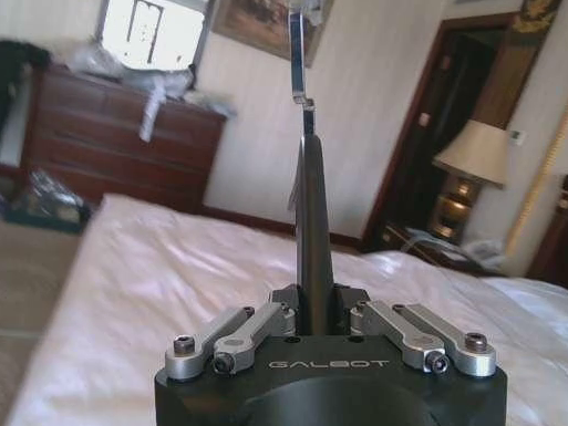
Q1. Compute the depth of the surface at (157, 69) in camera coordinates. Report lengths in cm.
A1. 282.9 centimeters

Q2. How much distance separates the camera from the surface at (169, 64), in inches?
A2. 116.5 inches

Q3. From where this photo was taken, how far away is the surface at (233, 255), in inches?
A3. 54.5 inches

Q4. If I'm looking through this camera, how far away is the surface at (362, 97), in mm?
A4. 3680 millimeters

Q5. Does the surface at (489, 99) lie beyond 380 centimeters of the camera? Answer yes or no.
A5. no

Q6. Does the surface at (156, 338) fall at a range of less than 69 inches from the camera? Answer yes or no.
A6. yes

